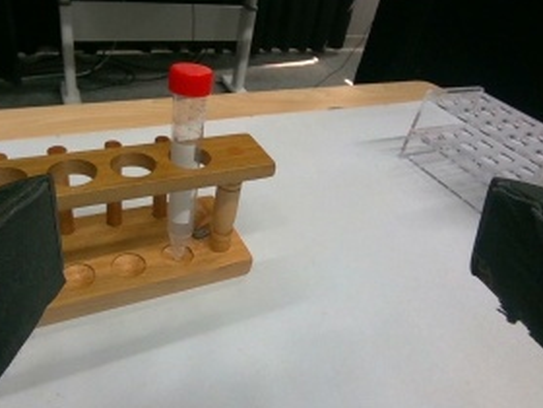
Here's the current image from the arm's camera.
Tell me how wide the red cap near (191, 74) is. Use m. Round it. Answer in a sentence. Measured across, the red cap near (191, 74) comes to 0.02 m.
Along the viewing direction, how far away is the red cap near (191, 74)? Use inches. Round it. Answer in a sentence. The red cap near (191, 74) is at a depth of 8 in.
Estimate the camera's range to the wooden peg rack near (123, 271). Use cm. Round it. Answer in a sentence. Measured from the camera, the wooden peg rack near (123, 271) is 25 cm away.
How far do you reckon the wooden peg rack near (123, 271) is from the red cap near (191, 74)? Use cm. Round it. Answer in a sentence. The vector from the wooden peg rack near (123, 271) to the red cap near (191, 74) has a length of 12 cm.
